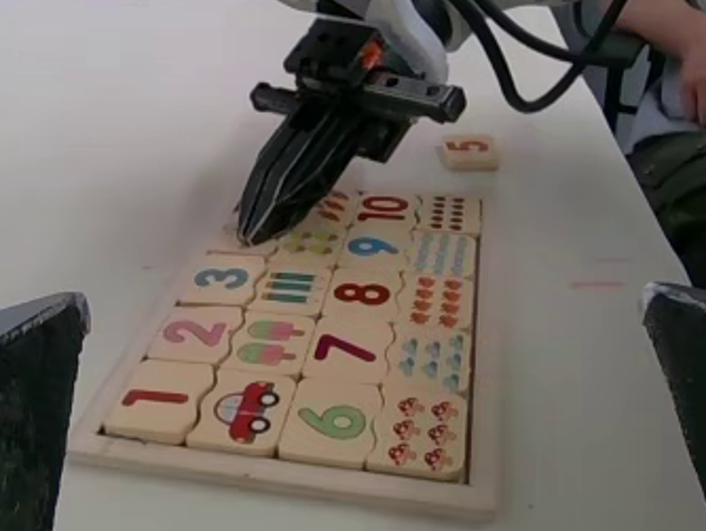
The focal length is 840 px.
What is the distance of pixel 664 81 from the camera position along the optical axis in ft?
3.54

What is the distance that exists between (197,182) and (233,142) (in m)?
0.06

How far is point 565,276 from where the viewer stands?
0.35m

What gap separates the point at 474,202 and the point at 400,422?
16.0 centimetres

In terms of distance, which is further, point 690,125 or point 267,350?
point 690,125

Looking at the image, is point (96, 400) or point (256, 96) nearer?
point (96, 400)

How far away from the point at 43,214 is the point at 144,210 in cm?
4.9

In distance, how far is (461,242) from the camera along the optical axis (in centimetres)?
36.2

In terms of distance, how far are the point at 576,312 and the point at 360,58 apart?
0.14 meters

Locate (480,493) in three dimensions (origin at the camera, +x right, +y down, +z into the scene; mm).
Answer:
(36, 64, 242)

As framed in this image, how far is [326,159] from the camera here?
0.37m

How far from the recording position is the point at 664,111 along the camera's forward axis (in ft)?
3.47

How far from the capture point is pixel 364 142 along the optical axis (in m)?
0.38

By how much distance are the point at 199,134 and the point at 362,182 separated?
0.367ft

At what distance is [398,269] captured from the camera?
0.34 meters

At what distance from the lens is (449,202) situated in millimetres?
395

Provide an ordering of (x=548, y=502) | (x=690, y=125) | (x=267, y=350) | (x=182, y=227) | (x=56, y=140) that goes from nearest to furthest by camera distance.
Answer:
1. (x=548, y=502)
2. (x=267, y=350)
3. (x=182, y=227)
4. (x=56, y=140)
5. (x=690, y=125)

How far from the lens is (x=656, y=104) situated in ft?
3.53

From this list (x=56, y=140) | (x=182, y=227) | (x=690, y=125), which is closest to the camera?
(x=182, y=227)

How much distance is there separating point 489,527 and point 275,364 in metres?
0.09

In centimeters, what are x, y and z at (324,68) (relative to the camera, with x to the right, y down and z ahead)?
(-1.3, -8.6, 36.0)

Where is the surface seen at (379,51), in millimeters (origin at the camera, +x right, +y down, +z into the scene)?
(11, -93, 361)

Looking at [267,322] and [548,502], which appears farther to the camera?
[267,322]
